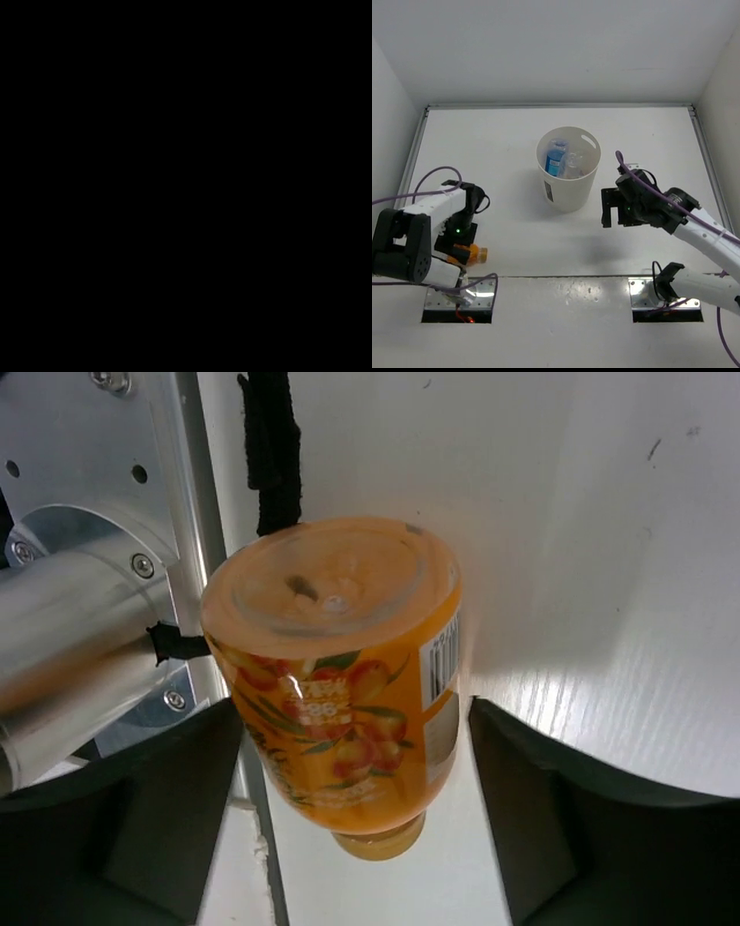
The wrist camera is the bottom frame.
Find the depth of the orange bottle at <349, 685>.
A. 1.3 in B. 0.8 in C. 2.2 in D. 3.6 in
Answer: D. 3.6 in
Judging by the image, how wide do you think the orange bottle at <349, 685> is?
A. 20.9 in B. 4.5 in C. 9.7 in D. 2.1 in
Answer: D. 2.1 in
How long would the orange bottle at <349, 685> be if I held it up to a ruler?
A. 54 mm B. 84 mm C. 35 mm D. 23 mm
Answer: B. 84 mm
